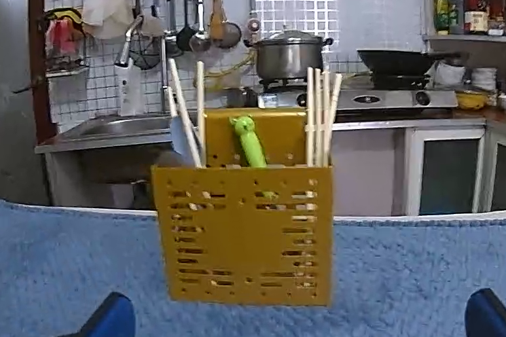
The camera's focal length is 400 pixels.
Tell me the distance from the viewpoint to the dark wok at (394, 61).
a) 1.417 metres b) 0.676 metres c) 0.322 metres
a)

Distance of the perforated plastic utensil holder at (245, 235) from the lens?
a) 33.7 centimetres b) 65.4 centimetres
a)

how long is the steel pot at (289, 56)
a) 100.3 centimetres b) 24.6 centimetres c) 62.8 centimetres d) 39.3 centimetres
b)

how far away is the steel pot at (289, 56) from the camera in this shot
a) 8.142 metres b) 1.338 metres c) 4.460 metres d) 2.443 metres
b)

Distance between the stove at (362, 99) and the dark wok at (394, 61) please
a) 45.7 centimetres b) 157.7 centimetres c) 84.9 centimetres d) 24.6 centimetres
d)

